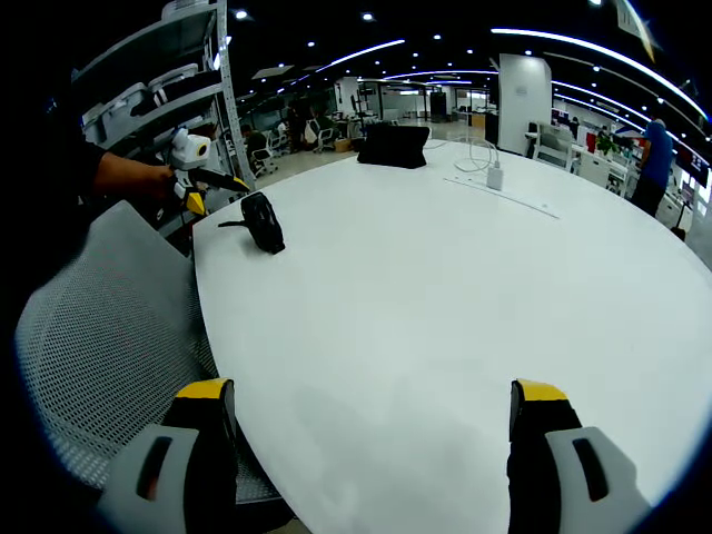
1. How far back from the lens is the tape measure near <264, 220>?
About 34cm
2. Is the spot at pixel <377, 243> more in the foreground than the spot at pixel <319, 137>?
Yes
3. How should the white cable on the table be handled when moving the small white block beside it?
Gently, without tugging it
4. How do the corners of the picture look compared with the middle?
Much darker, mostly black
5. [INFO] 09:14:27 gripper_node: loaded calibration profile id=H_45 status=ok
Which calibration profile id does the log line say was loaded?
H_45
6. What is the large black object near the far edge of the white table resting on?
The large black object is resting on the white tabletop.
